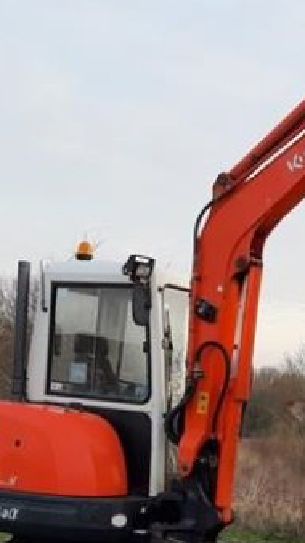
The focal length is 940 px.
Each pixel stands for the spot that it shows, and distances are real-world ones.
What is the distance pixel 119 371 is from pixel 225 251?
3.93 feet

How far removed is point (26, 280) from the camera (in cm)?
733

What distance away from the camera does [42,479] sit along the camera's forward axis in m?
6.77

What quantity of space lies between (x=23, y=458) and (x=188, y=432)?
1244 millimetres

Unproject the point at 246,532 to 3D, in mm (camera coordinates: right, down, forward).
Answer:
(1157, 3229, 11384)

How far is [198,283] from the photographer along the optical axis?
22.9 ft

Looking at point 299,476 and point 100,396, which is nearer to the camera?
point 100,396

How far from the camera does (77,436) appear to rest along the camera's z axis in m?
6.69

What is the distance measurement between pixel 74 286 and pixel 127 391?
918 millimetres

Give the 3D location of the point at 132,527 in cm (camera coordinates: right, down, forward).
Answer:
(-15, 183, 662)

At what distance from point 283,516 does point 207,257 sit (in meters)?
5.53

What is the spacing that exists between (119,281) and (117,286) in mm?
49

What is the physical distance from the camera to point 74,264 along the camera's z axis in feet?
24.2

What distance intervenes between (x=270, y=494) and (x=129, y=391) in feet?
21.3

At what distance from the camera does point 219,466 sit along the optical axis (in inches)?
265

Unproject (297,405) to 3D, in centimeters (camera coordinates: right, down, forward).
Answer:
(94, 86, 602)

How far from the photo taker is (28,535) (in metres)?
6.93

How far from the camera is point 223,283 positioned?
22.5 feet

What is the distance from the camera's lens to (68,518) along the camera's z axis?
6605 mm

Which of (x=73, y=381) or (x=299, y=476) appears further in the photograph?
(x=299, y=476)
